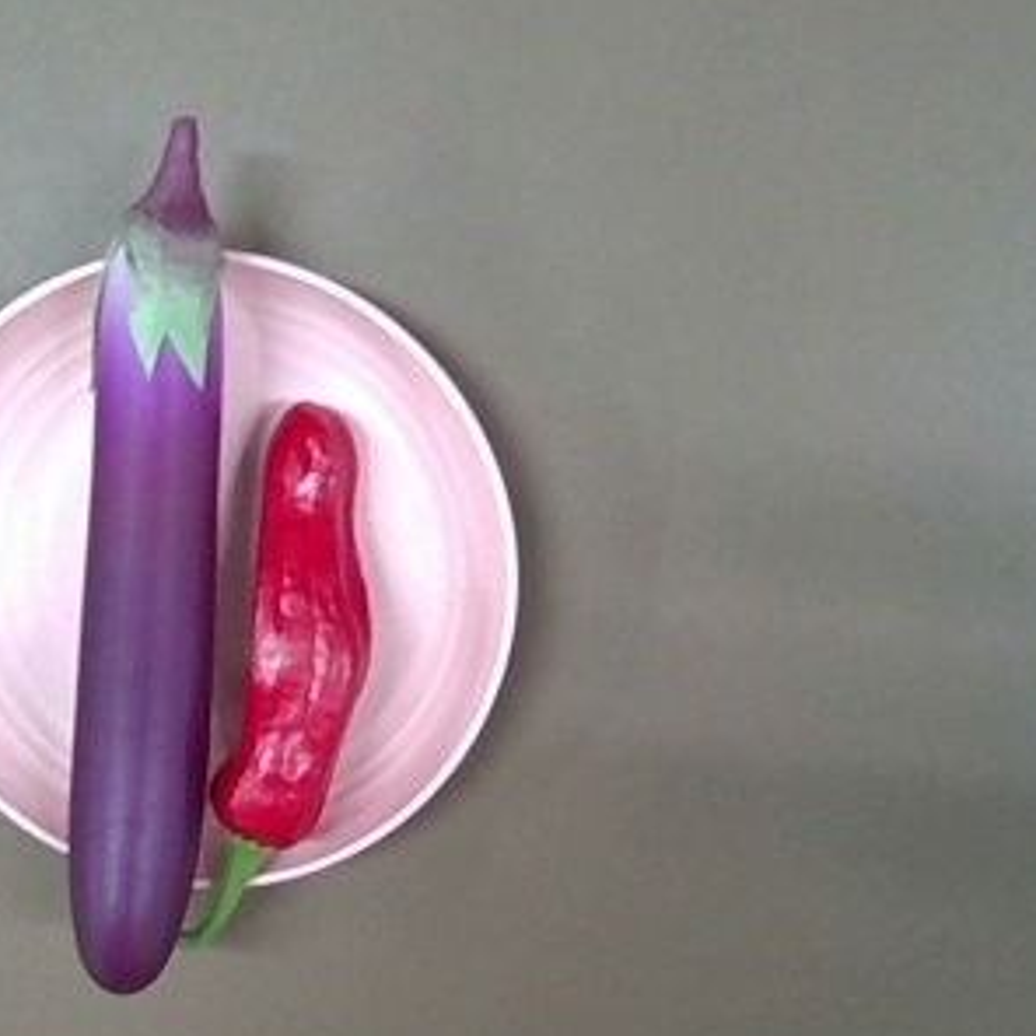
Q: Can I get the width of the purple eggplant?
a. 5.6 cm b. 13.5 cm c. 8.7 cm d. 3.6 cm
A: d
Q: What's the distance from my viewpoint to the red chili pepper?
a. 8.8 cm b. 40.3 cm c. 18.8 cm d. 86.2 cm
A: b
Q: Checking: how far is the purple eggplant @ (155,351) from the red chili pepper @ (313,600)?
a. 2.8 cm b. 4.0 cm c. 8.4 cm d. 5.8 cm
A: c
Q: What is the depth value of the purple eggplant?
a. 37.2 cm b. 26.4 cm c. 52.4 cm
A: a
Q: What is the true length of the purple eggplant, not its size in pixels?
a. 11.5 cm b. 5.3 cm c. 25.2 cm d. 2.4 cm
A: c
